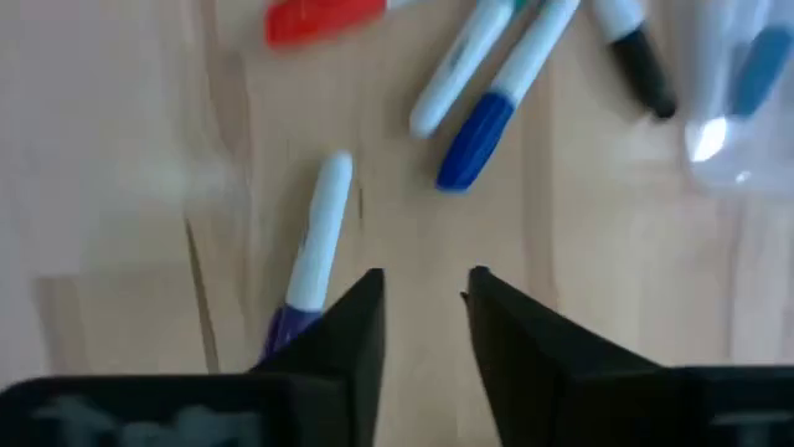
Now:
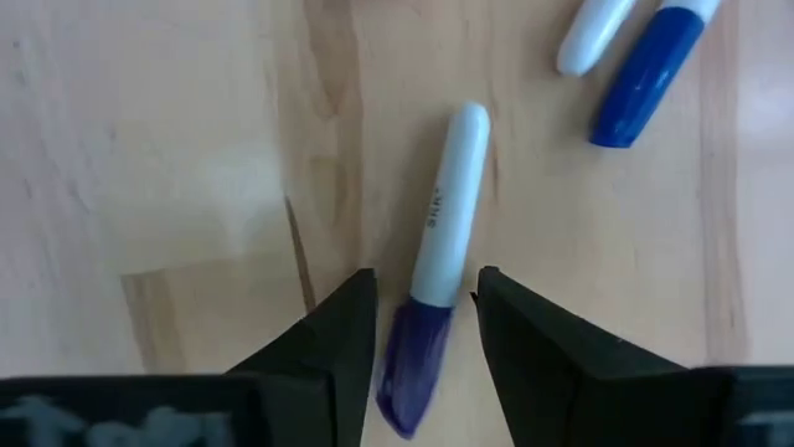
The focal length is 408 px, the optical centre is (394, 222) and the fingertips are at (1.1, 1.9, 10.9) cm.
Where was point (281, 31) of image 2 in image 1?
[188, 81]
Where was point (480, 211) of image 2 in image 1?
[346, 235]
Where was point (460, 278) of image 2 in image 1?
[326, 290]
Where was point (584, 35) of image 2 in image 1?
[428, 110]
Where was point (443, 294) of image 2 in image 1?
[312, 302]
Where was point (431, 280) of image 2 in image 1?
[303, 291]
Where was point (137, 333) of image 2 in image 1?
[44, 333]
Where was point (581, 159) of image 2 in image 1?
[430, 200]
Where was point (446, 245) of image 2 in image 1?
[315, 263]
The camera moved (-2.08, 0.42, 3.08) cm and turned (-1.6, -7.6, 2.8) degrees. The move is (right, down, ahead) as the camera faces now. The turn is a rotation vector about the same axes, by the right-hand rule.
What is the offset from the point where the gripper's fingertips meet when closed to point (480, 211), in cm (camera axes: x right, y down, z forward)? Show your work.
Match in image 1: (346, 235)
Lens distortion: small
Corrected for the turn = (346, 235) rotated by (1.6, 7.6, -2.8) degrees = (401, 225)
Parallax in x = 401 - 480 = -79 px
Pixels from centre = 401 - 394 = 7 px
Depth = (focal length * move right - pixels from centre * move ahead) / parallax = (408 * (-2.08) - 7 * 3.08) / (-79) = (-848.64 - 21.56) / (-79) = -870.2 / (-79) = 11.0 cm
Right of the camera = (x - centre x) * depth / focal length = (480 - 394) * 11.0 / 408 = 2.3 cm
Down from the camera = (y - centre y) * depth / focal length = (211 - 222) * 11.0 / 408 = -0.3 cm
From the fingertips = (right, down, depth) - fingertips = (2.3, -0.3, 11.0) - (1.1, 1.9, 10.9) = (1.2, -2.2, 0.1) cm
Between the fingers? no
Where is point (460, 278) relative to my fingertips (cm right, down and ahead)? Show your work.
Match in image 1: (326, 290)
Lens distortion: small
Corrected for the turn = (326, 290) rotated by (1.6, 7.6, -2.8) degrees = (384, 279)
Parallax in x = 384 - 460 = -76 px
Pixels from centre = 384 - 394 = -10 px
Depth = (focal length * move right - pixels from centre * move ahead) / parallax = (408 * (-2.08) - (-10) * 3.08) / (-76) = (-848.64 - (-30.8)) / (-76) = -817.84 / (-76) = 10.8 cm
Right of the camera = (x - centre x) * depth / focal length = (460 - 394) * 10.8 / 408 = 1.7 cm
Down from the camera = (y - centre y) * depth / focal length = (278 - 222) * 10.8 / 408 = 1.5 cm
From the fingertips = (right, down, depth) - fingertips = (1.7, 1.5, 10.8) - (1.1, 1.9, 10.9) = (0.6, -0.4, -0.1) cm
Between the fingers? yes
